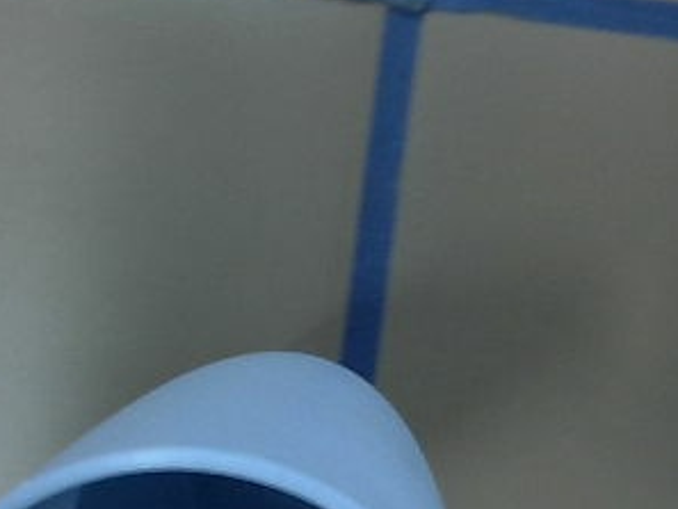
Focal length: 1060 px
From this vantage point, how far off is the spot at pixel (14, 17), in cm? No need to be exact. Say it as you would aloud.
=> twenty-eight centimetres
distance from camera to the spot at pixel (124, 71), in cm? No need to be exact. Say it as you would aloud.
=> twenty-eight centimetres
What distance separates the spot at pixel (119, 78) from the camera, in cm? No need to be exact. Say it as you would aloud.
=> twenty-eight centimetres
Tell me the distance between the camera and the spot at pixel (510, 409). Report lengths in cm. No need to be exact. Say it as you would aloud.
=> twenty-eight centimetres
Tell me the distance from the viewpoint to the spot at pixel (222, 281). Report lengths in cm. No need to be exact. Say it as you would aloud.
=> twenty-eight centimetres
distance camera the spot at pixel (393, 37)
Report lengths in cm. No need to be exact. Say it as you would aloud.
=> twenty-eight centimetres
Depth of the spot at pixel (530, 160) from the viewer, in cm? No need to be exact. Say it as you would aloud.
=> twenty-eight centimetres
